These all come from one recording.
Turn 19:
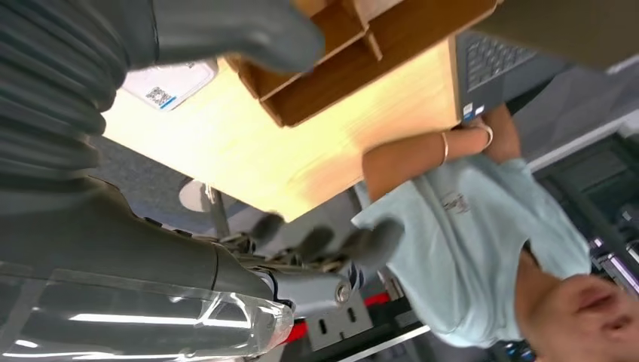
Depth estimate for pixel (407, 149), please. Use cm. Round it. 53 centimetres.
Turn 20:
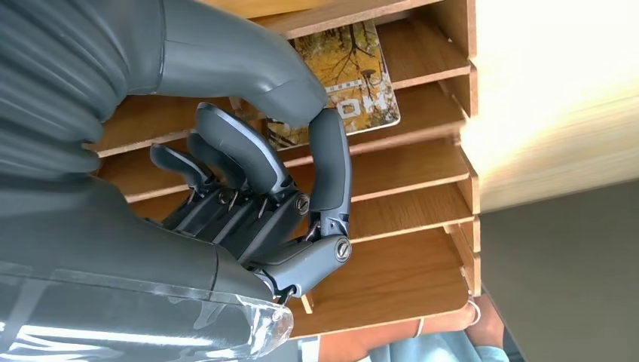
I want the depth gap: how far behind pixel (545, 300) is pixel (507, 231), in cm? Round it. Roughly 5 centimetres farther from the camera.
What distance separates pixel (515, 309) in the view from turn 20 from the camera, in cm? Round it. About 25 centimetres from the camera.
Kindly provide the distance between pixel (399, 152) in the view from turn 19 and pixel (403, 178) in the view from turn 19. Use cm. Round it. That's roughly 4 centimetres.
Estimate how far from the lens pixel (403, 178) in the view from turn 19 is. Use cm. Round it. Close to 53 centimetres.
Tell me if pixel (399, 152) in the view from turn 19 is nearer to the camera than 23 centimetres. nope
